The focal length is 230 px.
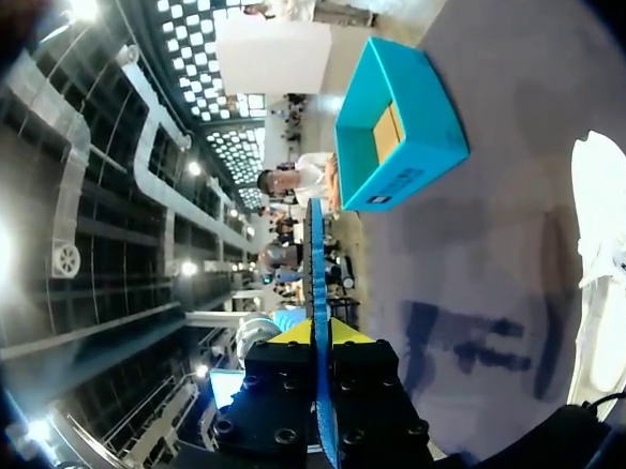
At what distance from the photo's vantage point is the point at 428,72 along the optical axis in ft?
1.076

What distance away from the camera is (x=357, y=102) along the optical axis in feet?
1.834

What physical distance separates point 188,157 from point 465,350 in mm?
7942

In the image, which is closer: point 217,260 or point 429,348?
point 429,348

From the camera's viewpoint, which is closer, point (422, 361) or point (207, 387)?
point (422, 361)

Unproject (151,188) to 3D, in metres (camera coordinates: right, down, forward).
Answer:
(-4.189, -1.179, 4.677)

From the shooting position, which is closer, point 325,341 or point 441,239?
point 325,341

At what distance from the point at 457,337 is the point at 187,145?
25.353 feet

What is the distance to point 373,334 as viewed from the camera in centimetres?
76.6

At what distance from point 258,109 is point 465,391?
7.653 m

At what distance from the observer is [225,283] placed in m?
7.386

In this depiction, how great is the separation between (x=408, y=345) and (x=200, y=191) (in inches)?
313.30

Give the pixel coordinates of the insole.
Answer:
(610, 343)

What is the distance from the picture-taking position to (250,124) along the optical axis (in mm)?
6633

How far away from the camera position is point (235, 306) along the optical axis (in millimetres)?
7385

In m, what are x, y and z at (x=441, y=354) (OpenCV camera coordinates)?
(0.272, 0.259, 0.377)

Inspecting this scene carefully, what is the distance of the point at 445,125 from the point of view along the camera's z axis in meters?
0.300

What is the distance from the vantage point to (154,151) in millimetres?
4654
